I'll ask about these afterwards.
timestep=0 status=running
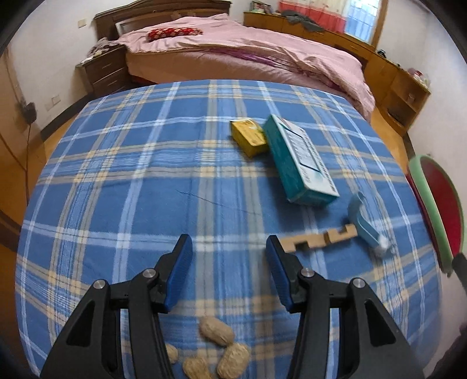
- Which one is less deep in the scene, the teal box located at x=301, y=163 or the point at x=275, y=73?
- the teal box located at x=301, y=163
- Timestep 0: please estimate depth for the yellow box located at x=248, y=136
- 0.167 m
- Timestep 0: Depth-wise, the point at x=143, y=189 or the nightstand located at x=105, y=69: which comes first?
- the point at x=143, y=189
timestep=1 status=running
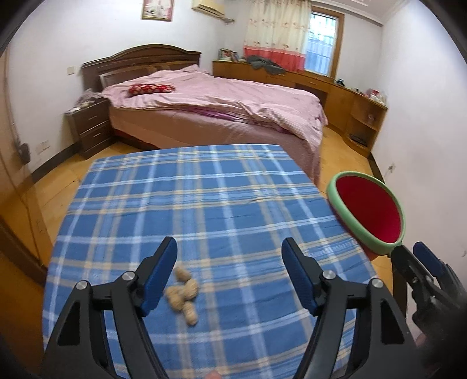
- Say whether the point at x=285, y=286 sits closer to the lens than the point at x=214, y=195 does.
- yes
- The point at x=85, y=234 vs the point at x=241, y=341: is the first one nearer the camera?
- no
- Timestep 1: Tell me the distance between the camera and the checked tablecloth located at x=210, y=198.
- 0.332 m
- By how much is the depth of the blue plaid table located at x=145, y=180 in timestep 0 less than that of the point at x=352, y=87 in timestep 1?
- 2.148 m
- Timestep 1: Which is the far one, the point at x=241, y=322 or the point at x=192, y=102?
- the point at x=192, y=102
